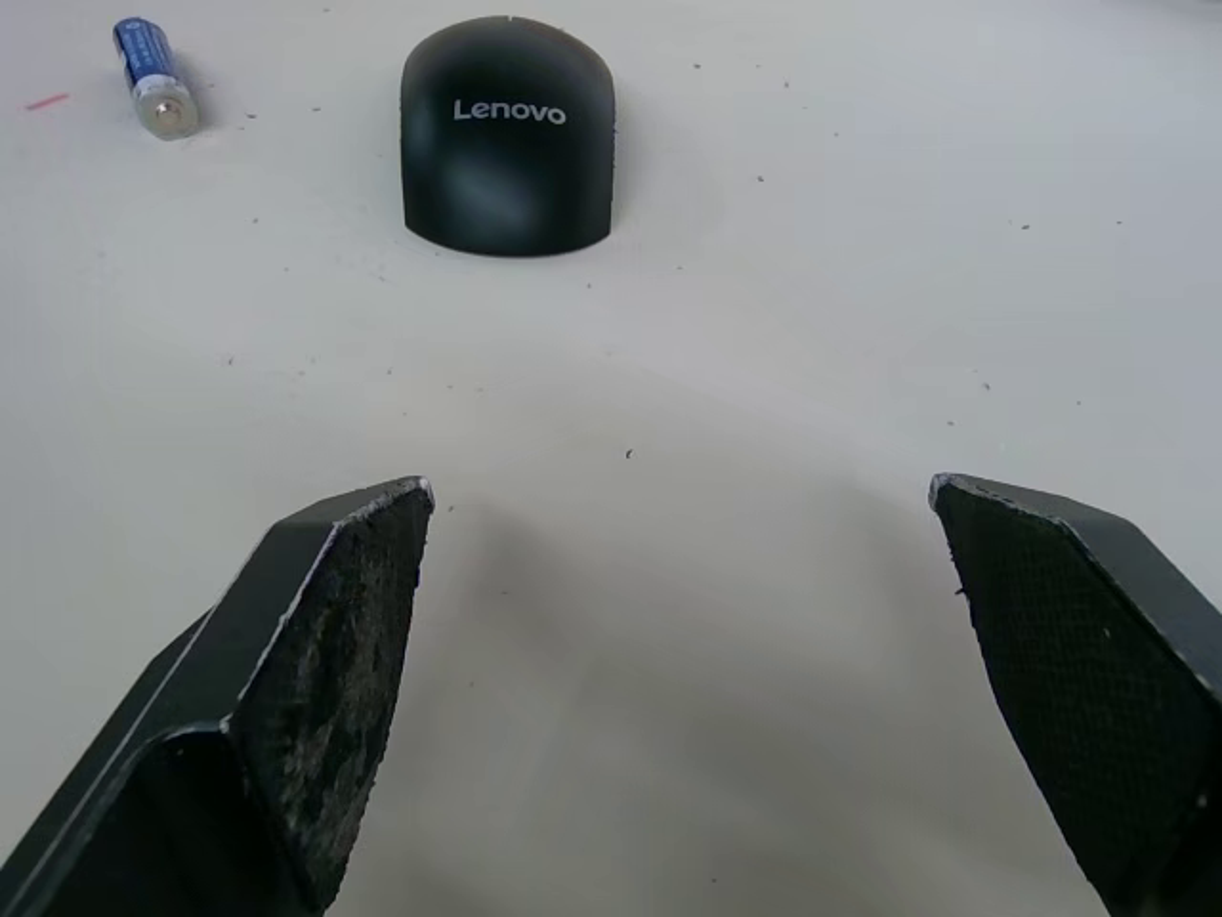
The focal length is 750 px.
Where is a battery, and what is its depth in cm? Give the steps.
Pixel: (167, 109)
Edge pixels: (130, 88), (176, 68)
Apparent size = √((176 − 130)² + (88 − 68)²) = 50 px
Real size ≈ 1.2 cm
Distance = focal length × real size ÷ apparent size = 750 × 1.2 ÷ 50 = 18.0 cm
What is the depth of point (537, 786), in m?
0.093
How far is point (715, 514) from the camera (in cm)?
12.3
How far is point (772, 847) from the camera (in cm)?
9.1
